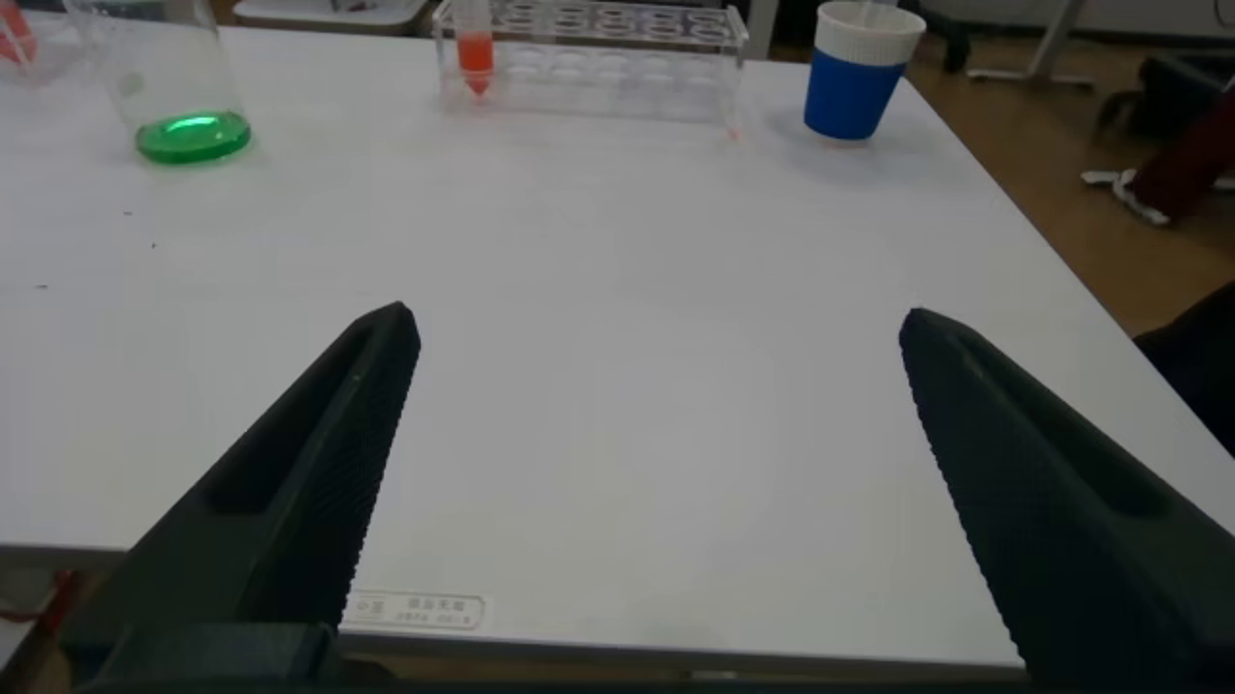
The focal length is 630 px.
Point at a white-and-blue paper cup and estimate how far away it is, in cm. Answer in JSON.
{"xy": [869, 35], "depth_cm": 43.5}
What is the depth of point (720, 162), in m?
0.474
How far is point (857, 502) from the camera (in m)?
0.263
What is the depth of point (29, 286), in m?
0.331
